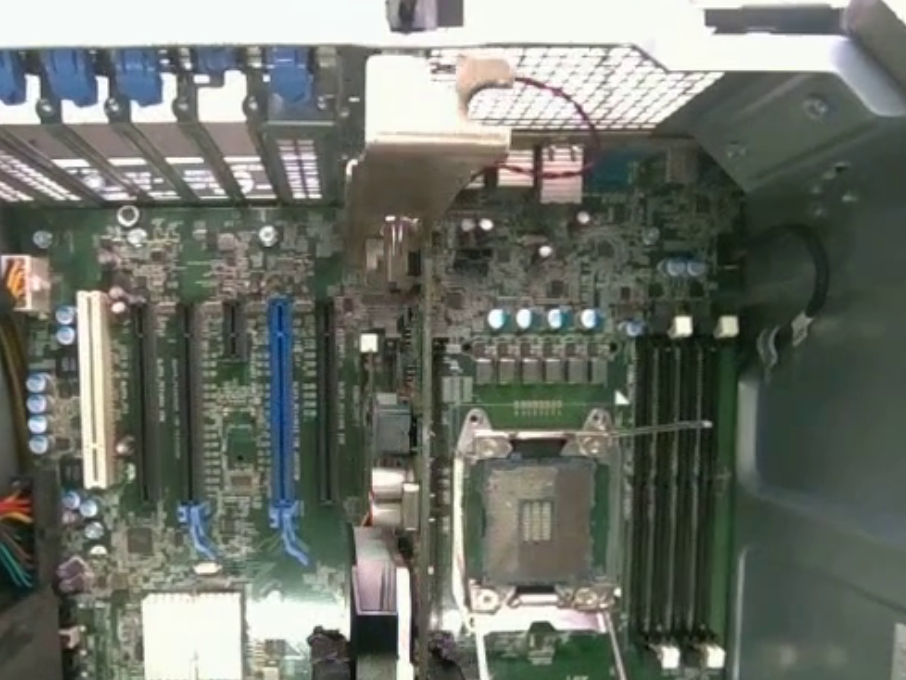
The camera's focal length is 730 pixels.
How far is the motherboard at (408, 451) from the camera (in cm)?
33.0
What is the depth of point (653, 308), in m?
0.33
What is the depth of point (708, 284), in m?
0.33
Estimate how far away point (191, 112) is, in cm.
21.6
